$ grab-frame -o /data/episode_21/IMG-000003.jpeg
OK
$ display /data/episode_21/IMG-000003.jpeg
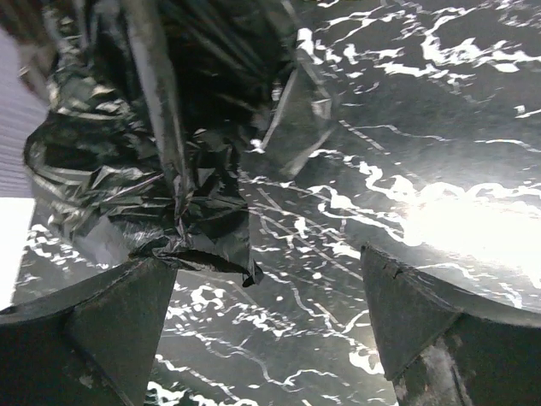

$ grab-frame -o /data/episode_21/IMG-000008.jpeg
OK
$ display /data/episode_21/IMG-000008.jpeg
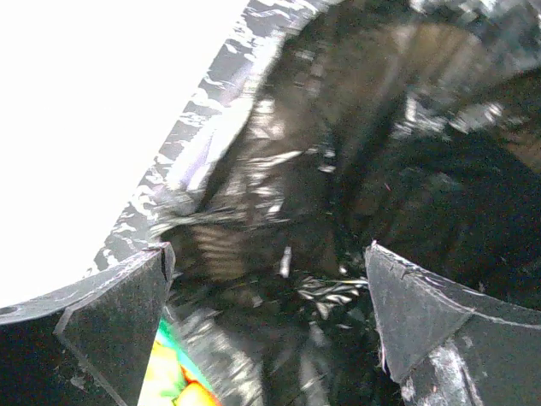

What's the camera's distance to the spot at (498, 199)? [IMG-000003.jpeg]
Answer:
29.6 centimetres
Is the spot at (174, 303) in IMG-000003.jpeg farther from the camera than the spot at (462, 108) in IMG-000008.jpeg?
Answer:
yep
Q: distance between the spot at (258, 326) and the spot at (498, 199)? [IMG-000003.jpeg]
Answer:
26.8 centimetres
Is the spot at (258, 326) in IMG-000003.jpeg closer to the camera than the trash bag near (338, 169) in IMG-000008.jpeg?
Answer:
nope
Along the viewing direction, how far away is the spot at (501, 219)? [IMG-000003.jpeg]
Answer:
29.4 centimetres
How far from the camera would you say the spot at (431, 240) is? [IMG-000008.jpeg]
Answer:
32.2 centimetres
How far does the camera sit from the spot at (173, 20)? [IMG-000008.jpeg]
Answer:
52.2 centimetres
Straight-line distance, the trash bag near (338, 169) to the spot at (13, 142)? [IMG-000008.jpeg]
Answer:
40.8 centimetres
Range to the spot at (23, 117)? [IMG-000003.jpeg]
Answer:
19.0 centimetres
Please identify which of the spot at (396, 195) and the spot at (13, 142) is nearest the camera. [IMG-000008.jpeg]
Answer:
the spot at (396, 195)
